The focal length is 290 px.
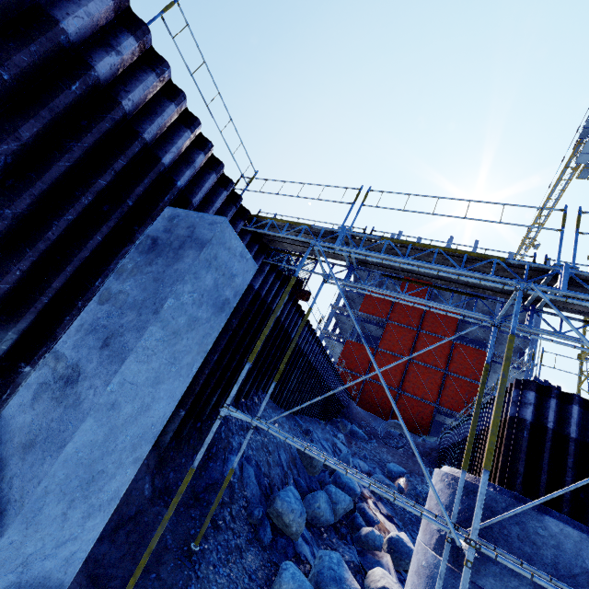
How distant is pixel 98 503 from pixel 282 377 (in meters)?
11.2

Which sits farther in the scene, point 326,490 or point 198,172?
point 326,490

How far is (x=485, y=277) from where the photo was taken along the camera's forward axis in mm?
5234

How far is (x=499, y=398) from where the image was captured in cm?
426

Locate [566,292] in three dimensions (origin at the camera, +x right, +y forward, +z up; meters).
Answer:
(4.37, 4.73, 0.04)

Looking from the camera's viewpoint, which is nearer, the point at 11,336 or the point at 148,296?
the point at 148,296

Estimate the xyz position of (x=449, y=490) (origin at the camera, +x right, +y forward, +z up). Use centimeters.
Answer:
(325, 618, -412)

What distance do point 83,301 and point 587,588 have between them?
30.2ft

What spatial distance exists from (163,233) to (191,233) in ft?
0.85

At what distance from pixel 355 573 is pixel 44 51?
1296 cm

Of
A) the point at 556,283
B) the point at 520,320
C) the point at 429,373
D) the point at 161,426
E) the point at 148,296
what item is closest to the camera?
the point at 148,296

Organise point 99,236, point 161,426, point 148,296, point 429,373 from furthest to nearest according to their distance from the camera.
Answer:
point 429,373 > point 99,236 > point 161,426 > point 148,296

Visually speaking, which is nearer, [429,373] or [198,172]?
[198,172]

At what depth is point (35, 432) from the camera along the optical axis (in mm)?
1589

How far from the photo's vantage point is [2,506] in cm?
142

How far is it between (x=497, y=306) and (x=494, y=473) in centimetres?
3489

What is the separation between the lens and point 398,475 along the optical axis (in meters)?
18.2

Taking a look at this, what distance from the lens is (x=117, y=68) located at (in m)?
4.50

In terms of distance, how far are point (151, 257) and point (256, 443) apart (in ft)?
29.7

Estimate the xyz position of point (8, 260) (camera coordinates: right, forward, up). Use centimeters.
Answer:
(-386, 398, 45)

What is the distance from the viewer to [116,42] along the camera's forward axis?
437 centimetres

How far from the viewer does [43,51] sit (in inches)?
145

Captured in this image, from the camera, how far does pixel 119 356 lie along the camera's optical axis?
169 centimetres
